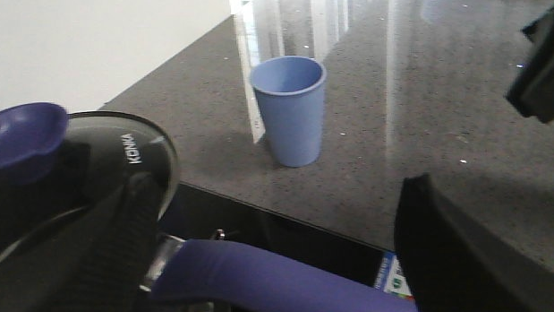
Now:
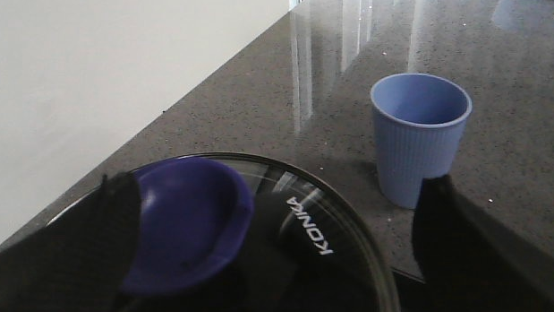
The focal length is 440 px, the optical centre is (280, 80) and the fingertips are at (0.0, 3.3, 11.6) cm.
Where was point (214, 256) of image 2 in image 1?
[28, 152]
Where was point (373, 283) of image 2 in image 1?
[168, 180]
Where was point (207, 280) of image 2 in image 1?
[19, 164]
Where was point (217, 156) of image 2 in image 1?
[90, 113]
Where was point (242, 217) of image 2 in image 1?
[59, 132]
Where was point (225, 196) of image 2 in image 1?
[52, 123]
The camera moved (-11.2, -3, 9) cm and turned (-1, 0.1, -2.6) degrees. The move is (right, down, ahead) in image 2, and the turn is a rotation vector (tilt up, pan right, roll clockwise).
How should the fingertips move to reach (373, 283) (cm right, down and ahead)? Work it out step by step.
Match in image 1: (168, 180)
Lens distortion: small
Corrected for the turn = (168, 180) rotated by (1, -0.1, 2.6) degrees = (163, 167)
Parallax in x = 163 - 373 = -210 px
Pixels from centre = 163 - 280 = -117 px
Depth = (focal length * move right - pixels from centre * move ahead) / parallax = (440 * (-11.2) - (-117) * 9) / (-210) = (-4928 - (-1053)) / (-210) = -3875 / (-210) = 18.5 cm
Right of the camera = (x - centre x) * depth / focal length = (373 - 280) * 18.5 / 440 = 3.9 cm
Down from the camera = (y - centre y) * depth / focal length = (283 - 80) * 18.5 / 440 = 8.5 cm
From the fingertips = (right, down, depth) - fingertips = (3.9, 8.5, 18.5) - (0.0, 3.3, 11.6) = (3.9, 5.2, 6.9) cm
Between the fingers? no
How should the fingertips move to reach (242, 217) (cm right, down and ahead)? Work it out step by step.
Match in image 1: (59, 132)
Lens distortion: small
Corrected for the turn = (59, 132) rotated by (1, -0.1, 2.6) degrees = (56, 114)
Parallax in x = 56 - 242 = -186 px
Pixels from centre = 56 - 280 = -224 px
Depth = (focal length * move right - pixels from centre * move ahead) / parallax = (440 * (-11.2) - (-224) * 9) / (-186) = (-4928 - (-2016)) / (-186) = -2912 / (-186) = 15.7 cm
Right of the camera = (x - centre x) * depth / focal length = (242 - 280) * 15.7 / 440 = -1.4 cm
Down from the camera = (y - centre y) * depth / focal length = (217 - 80) * 15.7 / 440 = 4.9 cm
From the fingertips = (right, down, depth) - fingertips = (-1.4, 4.9, 15.7) - (0.0, 3.3, 11.6) = (-1.4, 1.6, 4.1) cm
Between the fingers? no
